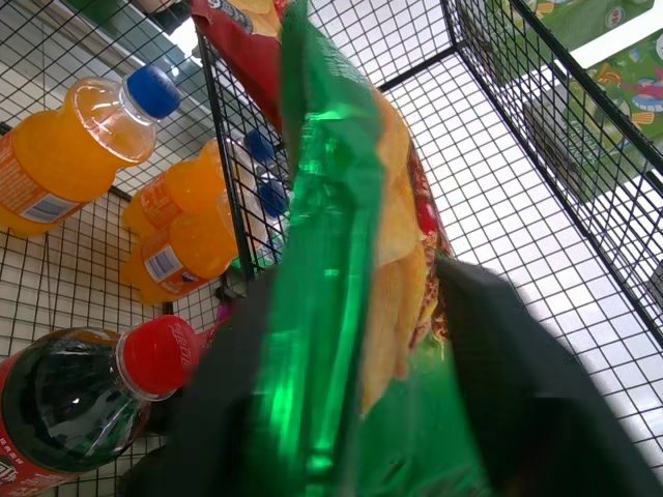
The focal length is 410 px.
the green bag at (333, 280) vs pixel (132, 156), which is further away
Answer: Pixel (132, 156)
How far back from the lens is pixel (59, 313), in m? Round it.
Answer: 0.30 m
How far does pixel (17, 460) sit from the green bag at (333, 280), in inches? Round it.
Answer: 7 in
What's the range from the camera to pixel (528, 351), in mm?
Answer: 67 mm
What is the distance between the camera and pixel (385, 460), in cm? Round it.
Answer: 8 cm
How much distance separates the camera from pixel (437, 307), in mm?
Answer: 86 mm
